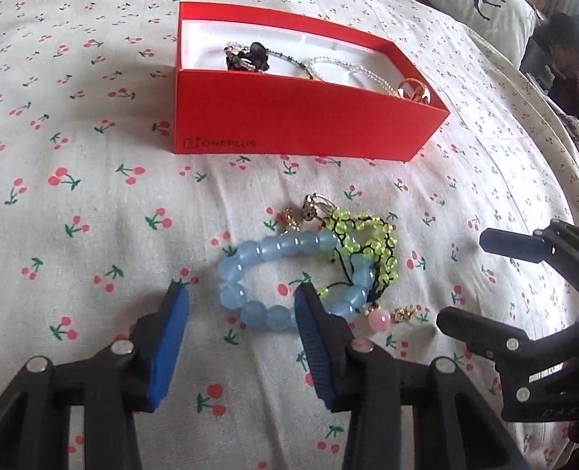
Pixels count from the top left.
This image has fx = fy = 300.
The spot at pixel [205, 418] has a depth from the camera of 9.4cm.
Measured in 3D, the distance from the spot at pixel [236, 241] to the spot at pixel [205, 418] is 8.0cm.
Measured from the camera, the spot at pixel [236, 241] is 13.5cm away.
